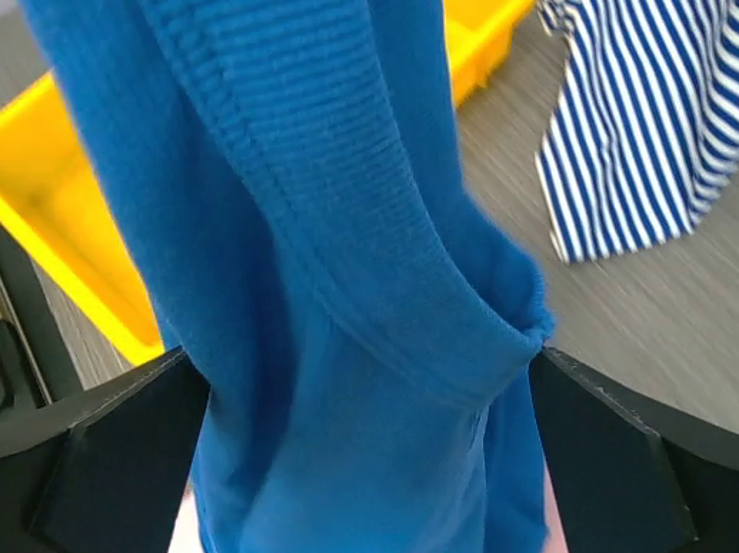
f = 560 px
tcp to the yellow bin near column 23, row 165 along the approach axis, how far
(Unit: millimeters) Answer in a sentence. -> In the gripper's forward direction, the gap from the tips to the yellow bin near column 23, row 165 measures 263 mm.
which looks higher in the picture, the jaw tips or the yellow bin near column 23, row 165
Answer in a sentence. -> In the picture, the yellow bin near column 23, row 165 appears higher than the jaw tips.
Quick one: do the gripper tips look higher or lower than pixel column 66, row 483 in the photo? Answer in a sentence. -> The gripper tips are higher in the photo.
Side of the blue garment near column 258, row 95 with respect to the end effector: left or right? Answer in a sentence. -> For alignment with the blue garment near column 258, row 95, the direction of travel is left.
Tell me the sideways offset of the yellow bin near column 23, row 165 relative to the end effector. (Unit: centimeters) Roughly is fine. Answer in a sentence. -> Compared with the fingertips, the yellow bin near column 23, row 165 sits off to the side by 27 cm to the left.
